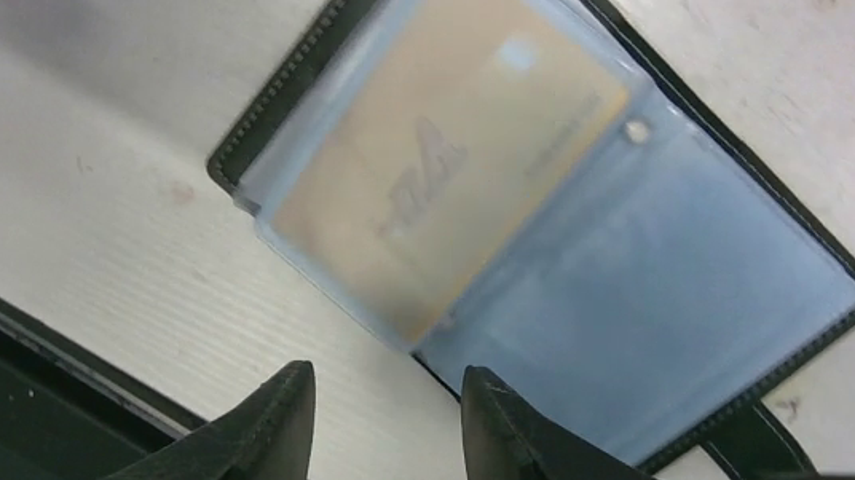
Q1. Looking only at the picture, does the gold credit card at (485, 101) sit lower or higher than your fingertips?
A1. The gold credit card at (485, 101) is higher in the picture.

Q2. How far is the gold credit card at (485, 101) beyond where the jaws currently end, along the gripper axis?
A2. The gold credit card at (485, 101) is 0.06 metres ahead.

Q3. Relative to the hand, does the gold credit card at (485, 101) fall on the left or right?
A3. It's right for the gold credit card at (485, 101).

